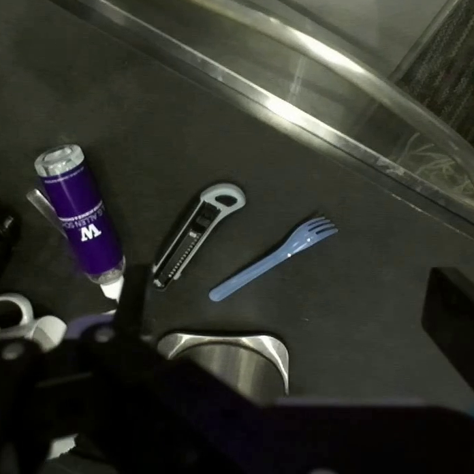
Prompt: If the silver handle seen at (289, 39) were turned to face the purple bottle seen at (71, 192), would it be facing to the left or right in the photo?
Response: left

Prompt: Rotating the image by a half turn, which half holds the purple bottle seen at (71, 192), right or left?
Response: right

